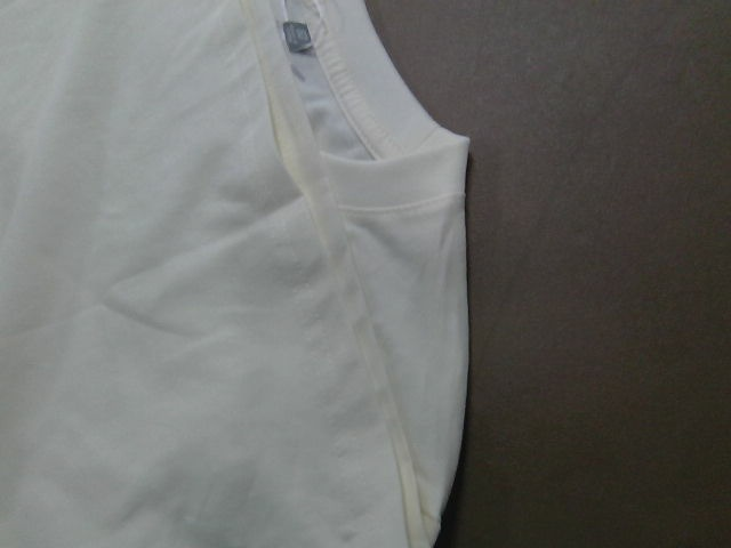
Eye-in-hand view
How far does the point at <634, 33> lie from the point of view of this shot?
19.3 centimeters
From where the camera is, is the point at <507, 531> the more distant one compared to the point at <564, 58>? (yes/no)
No
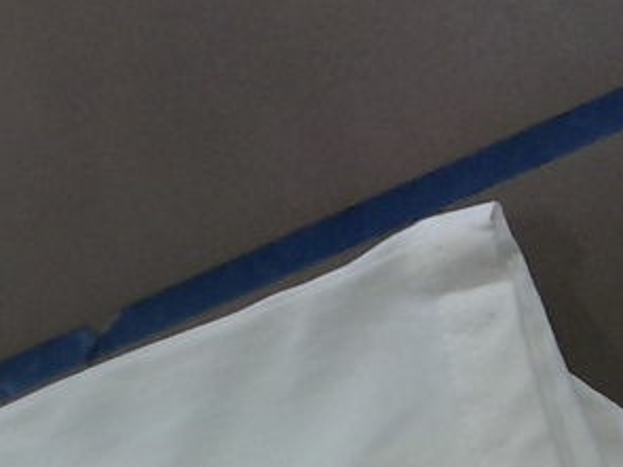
How far does the point at <609, 362> lie from the point of view of this shot?
22.7 centimeters
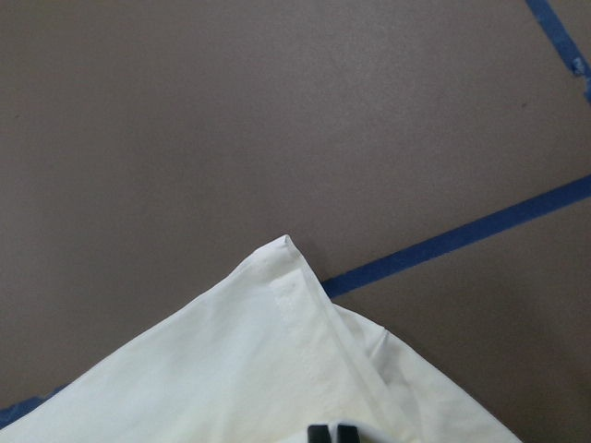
How far does the point at <438, 341> lie from the point of view of this shot?
21.1 centimeters
